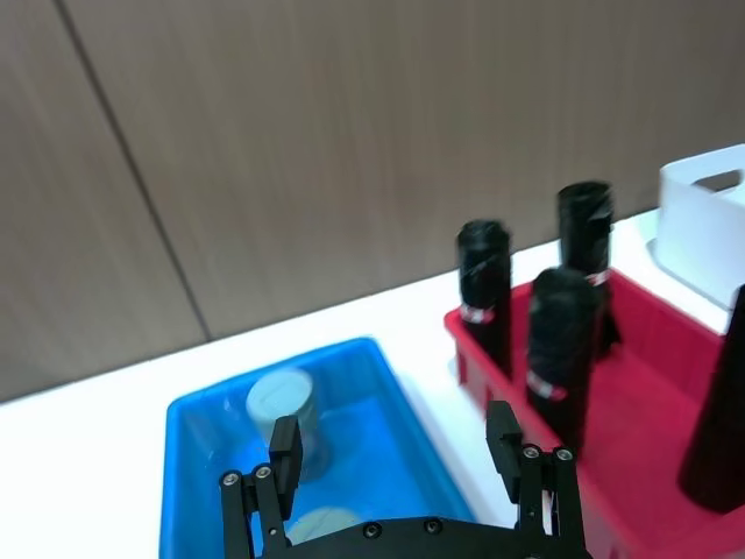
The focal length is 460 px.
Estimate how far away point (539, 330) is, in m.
0.272
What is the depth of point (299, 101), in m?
0.444
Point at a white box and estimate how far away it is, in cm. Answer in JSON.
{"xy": [700, 245], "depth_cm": 47.3}
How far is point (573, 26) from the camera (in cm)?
49.2
